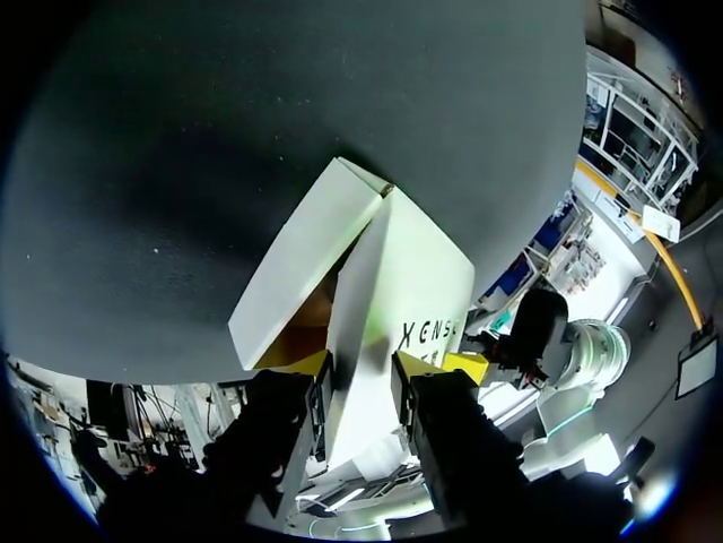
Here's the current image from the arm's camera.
nearer the camera? point x=179, y=318 or point x=179, y=260
Answer in a sentence.
Looking at point x=179, y=318 and point x=179, y=260, the camera sits closer to point x=179, y=260.
What is the depth value of point x=358, y=182? I need it in centimeters. Answer in a sentence.
Seen from the camera, point x=358, y=182 lies at a depth of 9.3 cm.
Need depth of point x=420, y=258 from the camera. I need it in centimeters. Answer in a sentence.
From the lens, point x=420, y=258 is about 12.2 cm away.
When you look at this photo, can you tell me which of the two, point x=452, y=160 or point x=277, y=208, is positioned farther away from the camera that took it? Answer in a sentence.
Of point x=452, y=160 and point x=277, y=208, the one farther from the camera is point x=452, y=160.
depth from camera for point x=165, y=273
I need it in centimeters. Answer in a sentence.
The camera sees point x=165, y=273 at a depth of 10.0 cm.
